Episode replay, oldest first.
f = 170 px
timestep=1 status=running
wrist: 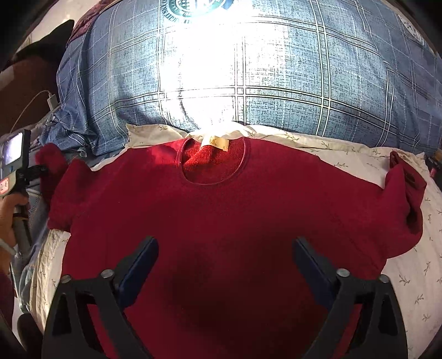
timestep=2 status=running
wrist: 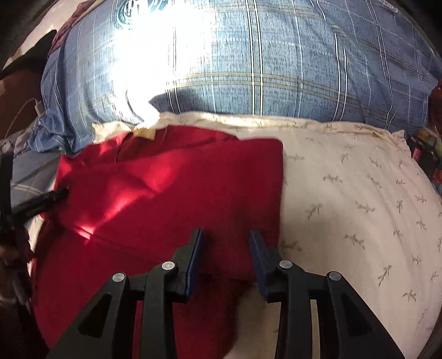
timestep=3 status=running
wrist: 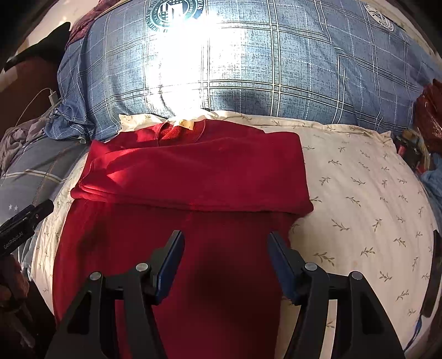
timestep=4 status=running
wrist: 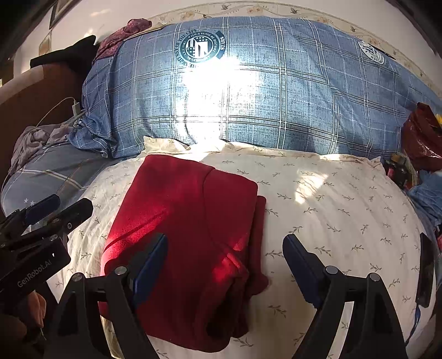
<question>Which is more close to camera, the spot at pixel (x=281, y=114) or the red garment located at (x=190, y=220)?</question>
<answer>the red garment located at (x=190, y=220)</answer>
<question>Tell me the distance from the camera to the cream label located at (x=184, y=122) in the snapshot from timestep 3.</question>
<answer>about 31.4cm</answer>
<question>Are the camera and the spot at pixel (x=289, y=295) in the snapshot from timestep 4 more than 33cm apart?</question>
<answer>no</answer>
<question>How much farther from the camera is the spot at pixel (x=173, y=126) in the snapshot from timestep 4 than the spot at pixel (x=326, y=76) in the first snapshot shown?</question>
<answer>24.5cm</answer>
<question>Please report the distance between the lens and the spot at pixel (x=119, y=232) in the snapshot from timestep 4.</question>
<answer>about 17.7cm</answer>
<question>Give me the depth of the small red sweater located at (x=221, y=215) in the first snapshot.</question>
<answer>about 16.5cm</answer>
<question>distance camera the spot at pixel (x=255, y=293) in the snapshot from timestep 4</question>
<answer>about 16.4cm</answer>
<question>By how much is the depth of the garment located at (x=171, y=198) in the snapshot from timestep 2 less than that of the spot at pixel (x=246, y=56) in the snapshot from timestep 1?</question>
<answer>7.2cm</answer>
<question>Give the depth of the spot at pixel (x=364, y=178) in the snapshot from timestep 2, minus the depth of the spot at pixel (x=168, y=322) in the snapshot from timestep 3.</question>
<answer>4.4cm</answer>
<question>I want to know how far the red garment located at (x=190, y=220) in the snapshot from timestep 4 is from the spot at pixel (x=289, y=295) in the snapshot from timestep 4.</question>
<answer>about 14.8cm</answer>
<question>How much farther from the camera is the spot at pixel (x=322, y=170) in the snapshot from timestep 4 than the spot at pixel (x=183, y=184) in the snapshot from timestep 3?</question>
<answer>12.6cm</answer>
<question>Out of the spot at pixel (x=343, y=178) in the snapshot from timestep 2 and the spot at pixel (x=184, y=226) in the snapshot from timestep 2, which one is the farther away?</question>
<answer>the spot at pixel (x=343, y=178) in the snapshot from timestep 2</answer>
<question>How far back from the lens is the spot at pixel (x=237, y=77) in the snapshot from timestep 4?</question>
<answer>about 38.6cm</answer>
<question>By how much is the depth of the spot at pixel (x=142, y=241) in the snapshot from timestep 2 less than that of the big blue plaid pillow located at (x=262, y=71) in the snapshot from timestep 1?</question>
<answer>10.9cm</answer>
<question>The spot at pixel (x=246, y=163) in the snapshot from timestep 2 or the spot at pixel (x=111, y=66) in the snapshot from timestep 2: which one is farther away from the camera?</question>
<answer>the spot at pixel (x=111, y=66) in the snapshot from timestep 2</answer>
